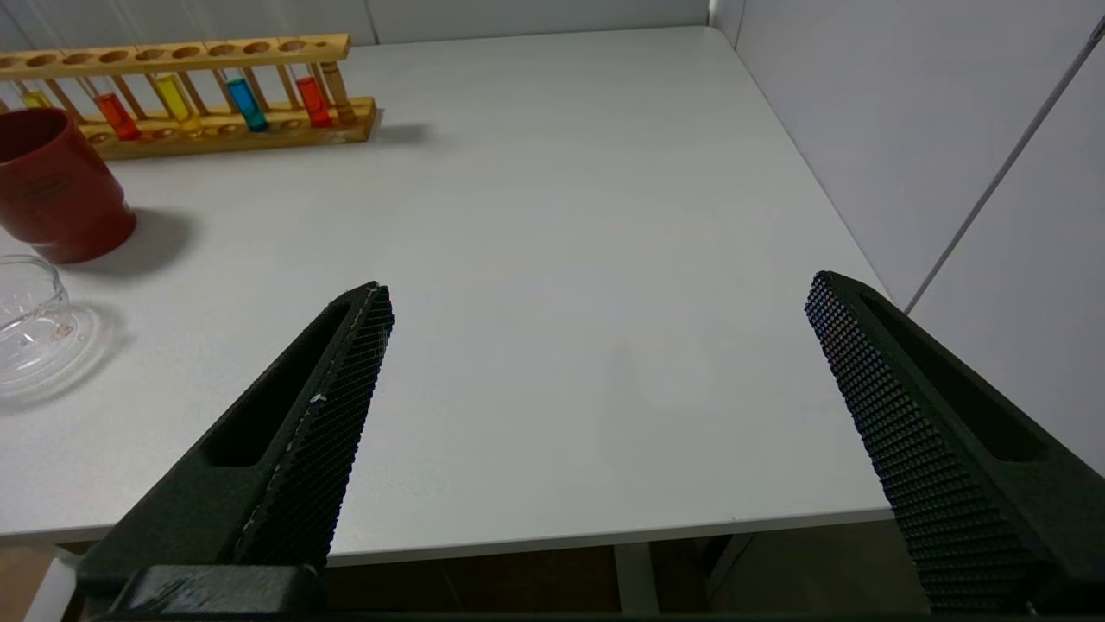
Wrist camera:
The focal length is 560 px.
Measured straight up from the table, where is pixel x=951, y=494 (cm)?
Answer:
20.8cm
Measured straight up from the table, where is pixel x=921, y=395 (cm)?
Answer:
21.1cm
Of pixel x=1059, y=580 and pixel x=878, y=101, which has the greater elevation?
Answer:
pixel x=1059, y=580
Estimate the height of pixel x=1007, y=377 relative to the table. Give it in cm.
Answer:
3.5cm
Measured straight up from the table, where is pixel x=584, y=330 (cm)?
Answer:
0.0cm
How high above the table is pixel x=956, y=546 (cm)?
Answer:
20.3cm
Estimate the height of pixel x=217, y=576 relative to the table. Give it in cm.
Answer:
22.2cm
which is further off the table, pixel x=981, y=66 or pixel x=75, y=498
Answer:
pixel x=981, y=66
